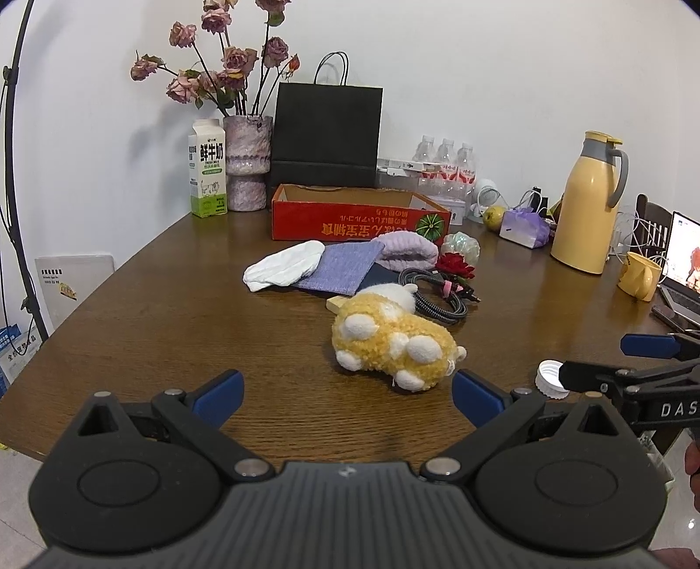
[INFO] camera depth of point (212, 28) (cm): 45.4
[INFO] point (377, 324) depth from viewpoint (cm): 24.5
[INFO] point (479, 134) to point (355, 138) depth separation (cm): 12.3
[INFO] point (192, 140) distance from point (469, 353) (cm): 71.6
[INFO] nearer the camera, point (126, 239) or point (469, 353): point (469, 353)
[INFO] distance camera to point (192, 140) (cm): 63.7
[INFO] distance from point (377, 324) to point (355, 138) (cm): 61.6
